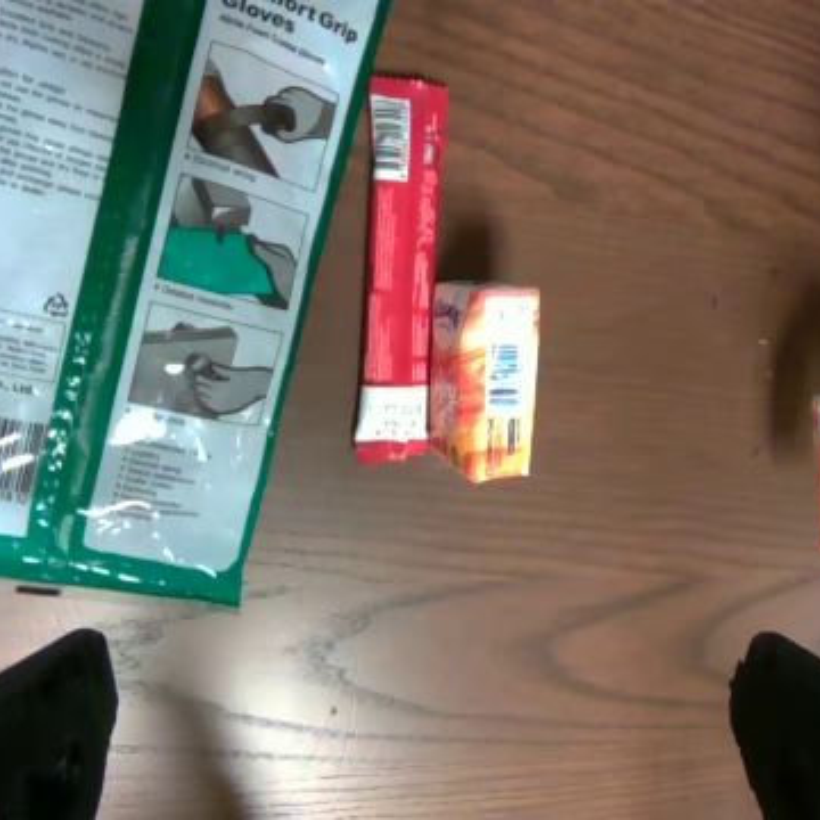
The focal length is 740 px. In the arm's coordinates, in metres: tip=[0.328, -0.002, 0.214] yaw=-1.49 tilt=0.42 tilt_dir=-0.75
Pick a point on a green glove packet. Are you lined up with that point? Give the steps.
Green glove packet: pixel (108, 274)
Spot straight below the gripper: (248, 405)
Offset right in the image ≈ -0.048 m
Offset up in the image ≈ 0.050 m
Image right, in the arm's axes = (cos(yaw), sin(yaw)) = (cos(-1.49), sin(-1.49)) = (0.081, -0.997)
Image up, in the arm's axes = (-sin(yaw), cos(yaw)) = (0.997, 0.081)
Move = offset right · image right + offset up · image up = -0.048 · (0.081, -0.997) + 0.050 · (0.997, 0.081) = (0.046, 0.052) m
Target = tip + move = (0.328, -0.002) + (0.046, 0.052) = (0.374, 0.050) m
Length of the move = √(0.046² + 0.052²) = 0.069 m
Lined up (within 0.02 m)? 0.069 ≥ 0.02, so no
